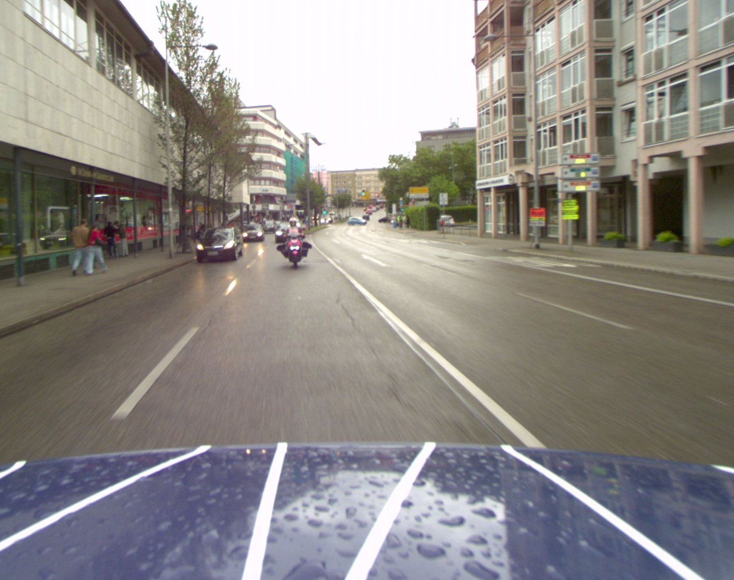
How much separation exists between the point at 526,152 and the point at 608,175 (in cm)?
940

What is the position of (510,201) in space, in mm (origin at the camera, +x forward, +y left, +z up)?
(37432, -10955, 7300)

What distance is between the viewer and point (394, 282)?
12322 mm

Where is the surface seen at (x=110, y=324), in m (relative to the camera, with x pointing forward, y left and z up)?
(7.03, 4.47, -0.64)

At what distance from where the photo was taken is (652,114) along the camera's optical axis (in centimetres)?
1938

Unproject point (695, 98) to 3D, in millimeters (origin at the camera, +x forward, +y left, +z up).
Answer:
(17162, -11275, 6911)

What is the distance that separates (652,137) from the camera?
753 inches

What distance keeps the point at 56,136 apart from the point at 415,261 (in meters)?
13.9

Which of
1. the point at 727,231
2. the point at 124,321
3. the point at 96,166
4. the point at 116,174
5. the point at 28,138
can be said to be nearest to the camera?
the point at 124,321

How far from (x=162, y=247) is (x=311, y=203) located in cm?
2684

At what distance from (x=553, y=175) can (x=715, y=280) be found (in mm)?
13376

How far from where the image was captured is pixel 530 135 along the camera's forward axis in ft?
96.6

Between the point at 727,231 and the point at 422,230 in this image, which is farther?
the point at 422,230

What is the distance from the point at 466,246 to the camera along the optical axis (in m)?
29.2

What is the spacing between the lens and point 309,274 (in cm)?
1413

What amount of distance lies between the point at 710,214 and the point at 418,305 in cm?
1846

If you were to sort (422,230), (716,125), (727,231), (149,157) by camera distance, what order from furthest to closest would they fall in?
(422,230)
(727,231)
(149,157)
(716,125)

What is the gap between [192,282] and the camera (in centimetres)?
1217

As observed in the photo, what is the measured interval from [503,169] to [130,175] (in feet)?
77.9

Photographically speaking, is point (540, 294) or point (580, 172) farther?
point (580, 172)

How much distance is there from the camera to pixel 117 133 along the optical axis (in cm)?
1516

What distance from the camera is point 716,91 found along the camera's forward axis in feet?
56.3
